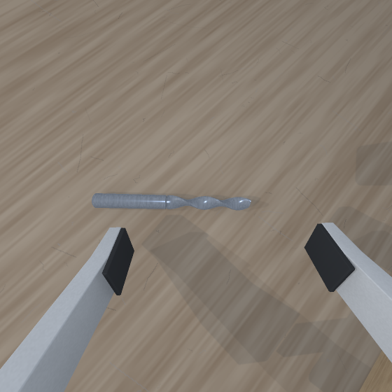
[request] Does the surface at (x=65, y=5) fall at a range of less than 80 millimetres from the camera?
a: Yes
b: No
[reply] b
[request] depth from camera for the surface at (x=138, y=63)
a: 126 millimetres
b: 454 millimetres
c: 239 millimetres
d: 863 millimetres
[reply] a
[request] How far away from the viewer does the surface at (x=327, y=72) sit?
a: 142 millimetres
b: 99 millimetres
[reply] a
[request] Depth reading at the surface at (x=168, y=4)?
a: 137 millimetres
b: 37 millimetres
c: 71 millimetres
[reply] a
[request] farther from camera: the surface at (x=3, y=114) or the surface at (x=149, y=15)?
a: the surface at (x=149, y=15)
b: the surface at (x=3, y=114)
[reply] a
[request] What's the as-the-crow-flies distance from the surface at (x=168, y=4) to the surface at (x=3, y=114)?
a: 64 millimetres
b: 14 millimetres
c: 139 millimetres
d: 30 millimetres
[reply] c
[request] How far off is the surface at (x=0, y=25) from whoever took this picture?
a: 120 millimetres
b: 69 millimetres
c: 39 millimetres
[reply] a
